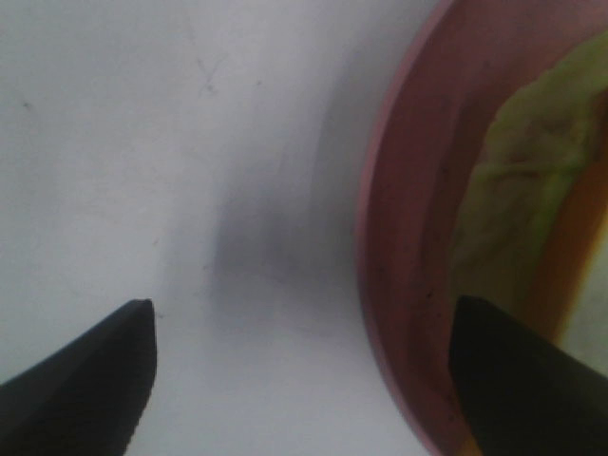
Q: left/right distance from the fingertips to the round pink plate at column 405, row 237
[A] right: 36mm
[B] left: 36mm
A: [A]
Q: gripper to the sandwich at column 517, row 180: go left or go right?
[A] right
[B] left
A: [A]
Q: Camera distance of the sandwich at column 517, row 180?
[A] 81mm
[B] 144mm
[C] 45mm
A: [B]
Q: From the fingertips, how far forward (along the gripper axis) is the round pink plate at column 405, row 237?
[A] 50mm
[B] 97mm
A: [A]
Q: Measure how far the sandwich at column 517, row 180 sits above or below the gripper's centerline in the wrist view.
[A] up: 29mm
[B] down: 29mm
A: [A]
